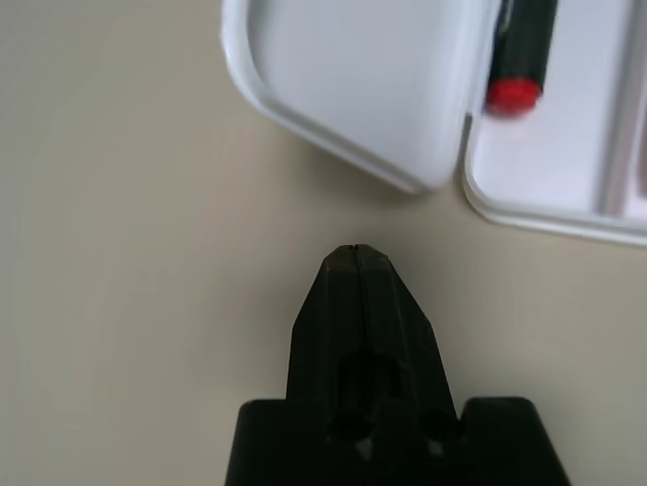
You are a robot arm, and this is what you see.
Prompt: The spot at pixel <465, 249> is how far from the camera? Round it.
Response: 14 centimeters.

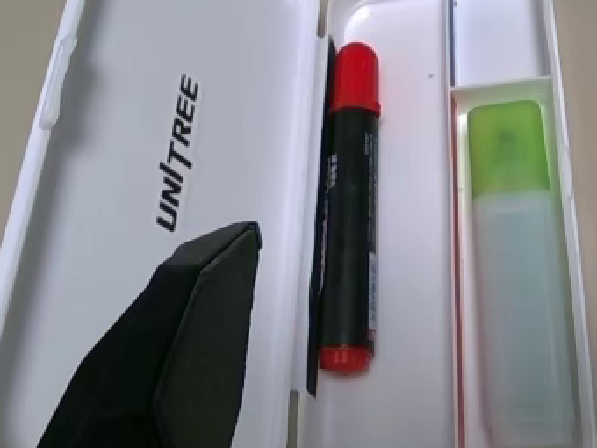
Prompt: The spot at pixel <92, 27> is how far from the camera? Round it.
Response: 20 centimeters.

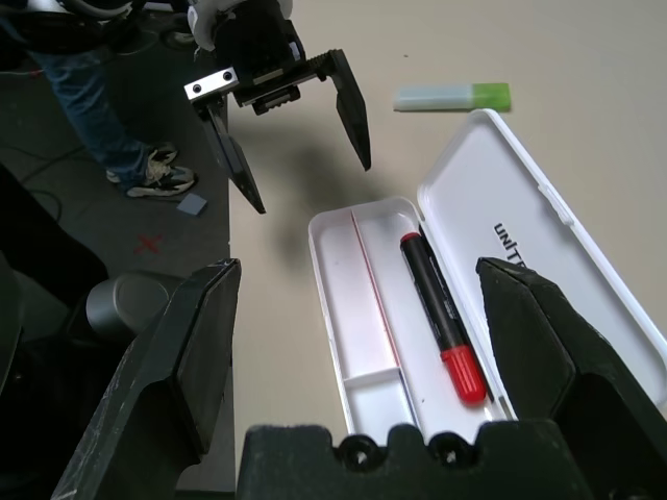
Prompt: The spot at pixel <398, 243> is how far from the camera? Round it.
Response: 31 centimeters.

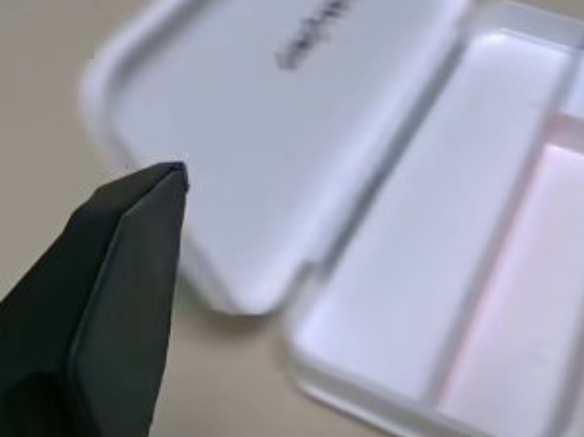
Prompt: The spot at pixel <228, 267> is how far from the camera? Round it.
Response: 23 centimeters.

